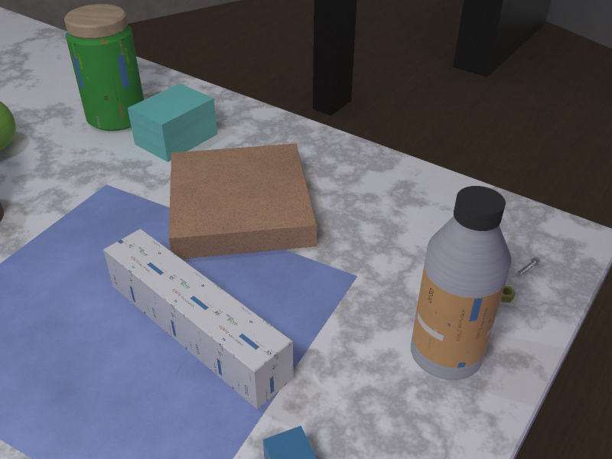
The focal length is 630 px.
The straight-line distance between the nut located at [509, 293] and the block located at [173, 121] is thirty-eight centimetres.
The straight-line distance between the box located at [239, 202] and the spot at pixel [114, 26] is twenty-five centimetres.
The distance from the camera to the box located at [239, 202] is fifty-nine centimetres.
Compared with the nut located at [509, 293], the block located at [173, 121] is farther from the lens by fourteen centimetres.
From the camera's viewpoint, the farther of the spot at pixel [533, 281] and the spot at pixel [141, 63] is the spot at pixel [141, 63].
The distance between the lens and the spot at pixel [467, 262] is forty centimetres.
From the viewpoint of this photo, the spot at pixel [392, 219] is sixty-one centimetres away.
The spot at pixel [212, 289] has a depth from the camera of forty-seven centimetres.
